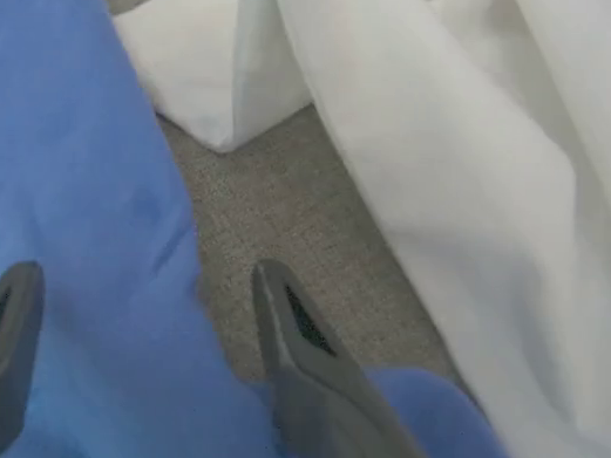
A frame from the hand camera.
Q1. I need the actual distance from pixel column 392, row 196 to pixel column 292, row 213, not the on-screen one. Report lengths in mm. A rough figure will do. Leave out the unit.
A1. 27

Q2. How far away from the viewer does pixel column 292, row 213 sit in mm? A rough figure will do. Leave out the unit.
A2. 155

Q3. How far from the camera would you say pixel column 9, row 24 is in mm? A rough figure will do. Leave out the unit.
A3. 154

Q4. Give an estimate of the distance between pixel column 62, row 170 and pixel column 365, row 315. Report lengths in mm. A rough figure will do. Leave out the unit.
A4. 82

